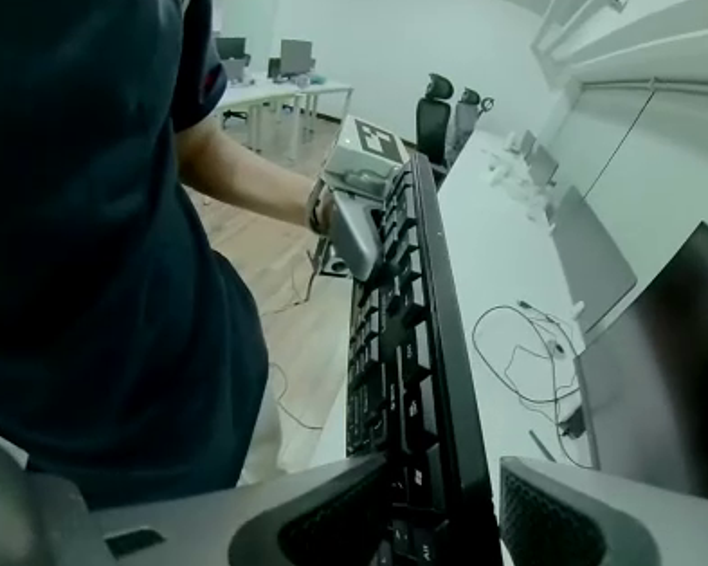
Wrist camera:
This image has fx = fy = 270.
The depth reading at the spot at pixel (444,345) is 4.0 in.
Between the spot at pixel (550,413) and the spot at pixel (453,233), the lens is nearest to the spot at pixel (550,413).
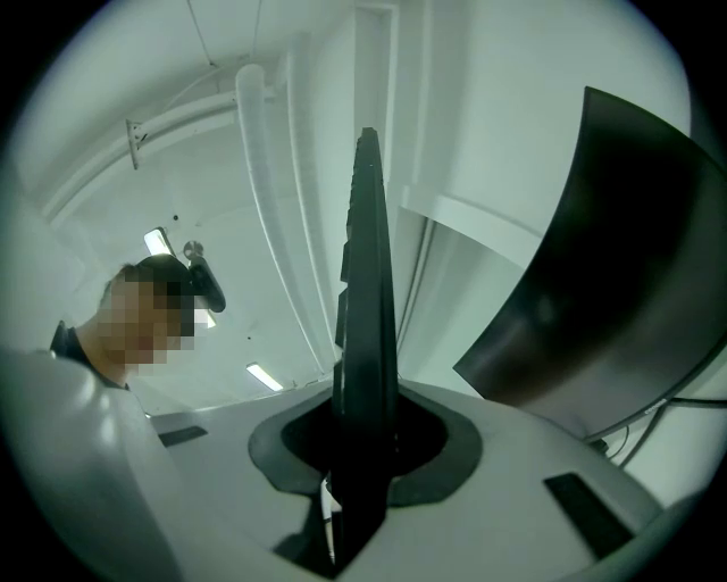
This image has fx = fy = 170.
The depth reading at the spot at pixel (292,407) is 2.5 in.
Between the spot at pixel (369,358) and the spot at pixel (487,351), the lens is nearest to the spot at pixel (369,358).
